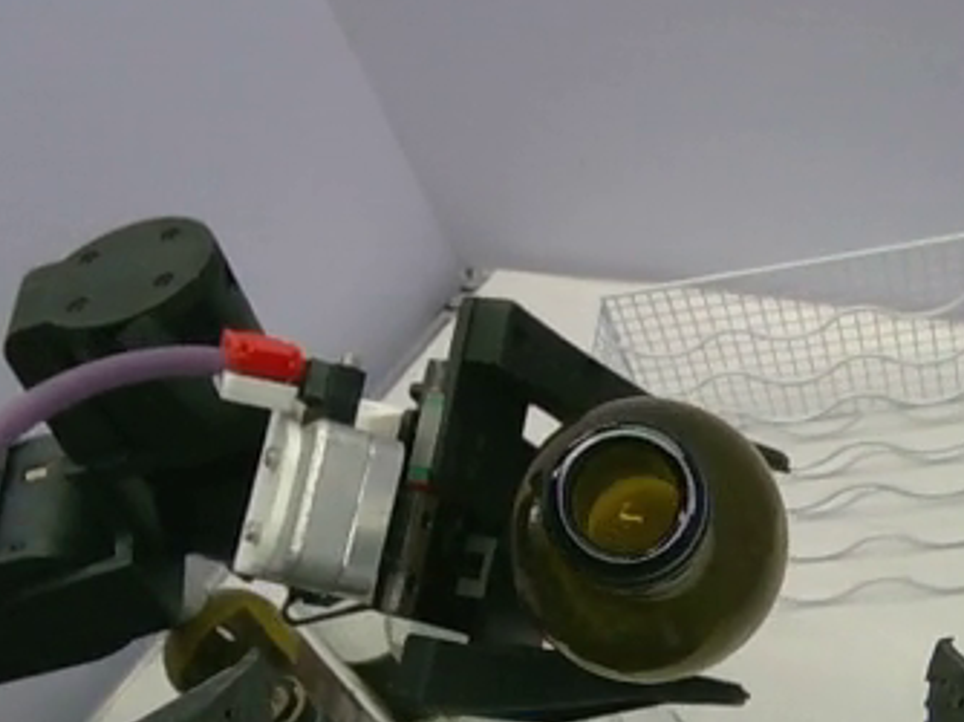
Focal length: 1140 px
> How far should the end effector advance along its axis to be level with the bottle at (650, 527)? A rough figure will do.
10 centimeters forward.
